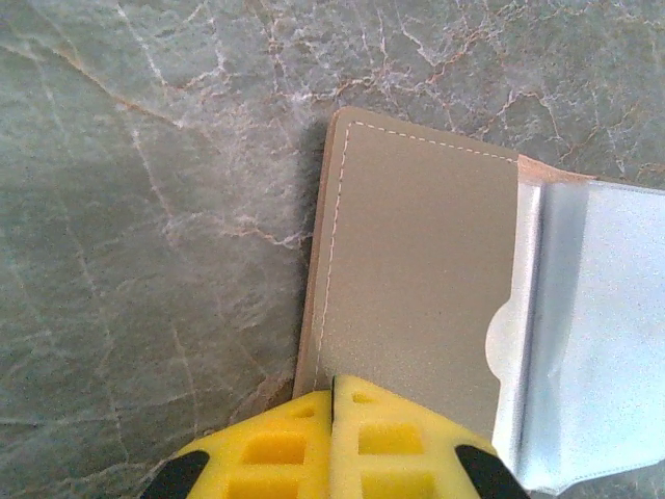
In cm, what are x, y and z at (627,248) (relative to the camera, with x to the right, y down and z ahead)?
(10.7, -0.1, 14.5)

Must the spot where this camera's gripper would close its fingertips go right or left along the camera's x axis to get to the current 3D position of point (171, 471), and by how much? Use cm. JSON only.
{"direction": "left", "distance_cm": 2.4}

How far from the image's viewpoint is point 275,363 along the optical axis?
0.304 ft

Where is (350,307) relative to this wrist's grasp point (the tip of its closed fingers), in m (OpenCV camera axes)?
(0.004, -0.021, 0.003)

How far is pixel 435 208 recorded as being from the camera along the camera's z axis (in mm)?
107

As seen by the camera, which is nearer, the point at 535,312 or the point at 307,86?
the point at 307,86

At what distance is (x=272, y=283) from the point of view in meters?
0.091

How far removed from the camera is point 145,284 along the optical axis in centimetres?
7.9

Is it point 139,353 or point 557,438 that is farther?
point 557,438

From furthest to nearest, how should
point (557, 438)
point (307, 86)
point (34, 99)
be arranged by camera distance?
1. point (557, 438)
2. point (307, 86)
3. point (34, 99)

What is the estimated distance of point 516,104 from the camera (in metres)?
0.124

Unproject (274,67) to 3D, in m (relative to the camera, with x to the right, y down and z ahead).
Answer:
(-0.011, -0.040, 0.089)

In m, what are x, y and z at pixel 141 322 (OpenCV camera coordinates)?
(-0.036, 0.014, 0.079)

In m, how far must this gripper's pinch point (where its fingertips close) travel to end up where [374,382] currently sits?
0.013

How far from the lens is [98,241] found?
2.96 inches

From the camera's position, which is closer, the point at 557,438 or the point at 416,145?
the point at 416,145

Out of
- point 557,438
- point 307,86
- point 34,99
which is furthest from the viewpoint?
point 557,438

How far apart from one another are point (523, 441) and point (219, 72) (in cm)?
13.8

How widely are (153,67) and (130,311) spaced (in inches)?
1.85

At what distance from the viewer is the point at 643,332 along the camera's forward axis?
0.148m

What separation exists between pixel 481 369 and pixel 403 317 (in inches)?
1.29

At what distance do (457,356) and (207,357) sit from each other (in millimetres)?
66

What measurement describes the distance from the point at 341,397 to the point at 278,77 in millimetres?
69

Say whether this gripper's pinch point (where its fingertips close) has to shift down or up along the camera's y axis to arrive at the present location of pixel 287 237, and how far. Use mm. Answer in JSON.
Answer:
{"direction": "up", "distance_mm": 38}

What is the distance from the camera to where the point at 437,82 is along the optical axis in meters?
0.109

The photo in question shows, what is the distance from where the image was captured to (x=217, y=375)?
0.087 metres
